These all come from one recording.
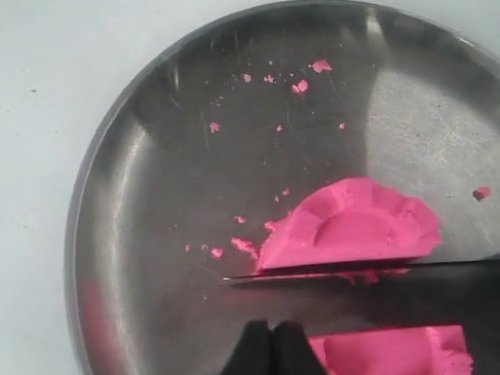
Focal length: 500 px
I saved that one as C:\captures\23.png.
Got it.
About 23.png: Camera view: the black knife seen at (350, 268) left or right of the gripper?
Going by the photo, right.
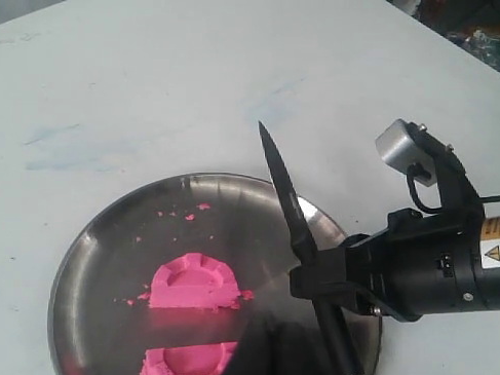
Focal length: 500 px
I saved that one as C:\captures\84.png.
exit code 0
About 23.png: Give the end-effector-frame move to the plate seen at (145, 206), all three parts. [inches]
2.1 inches to the left, 0.2 inches up and 3.9 inches forward.
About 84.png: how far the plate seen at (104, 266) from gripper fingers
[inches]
13.0 inches in a straight line.
